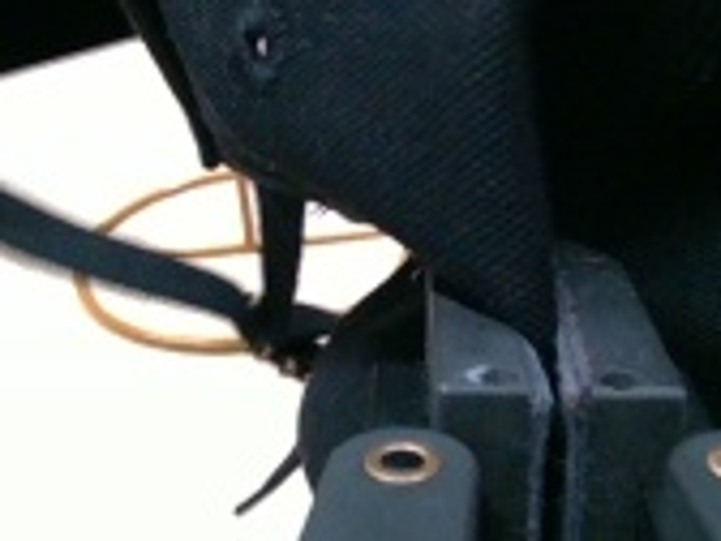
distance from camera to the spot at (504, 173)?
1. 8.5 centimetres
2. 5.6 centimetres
1
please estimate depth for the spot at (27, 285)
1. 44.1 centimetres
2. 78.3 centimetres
1
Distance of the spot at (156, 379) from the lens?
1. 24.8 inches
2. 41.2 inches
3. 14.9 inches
3
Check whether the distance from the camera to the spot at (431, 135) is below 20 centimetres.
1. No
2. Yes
2
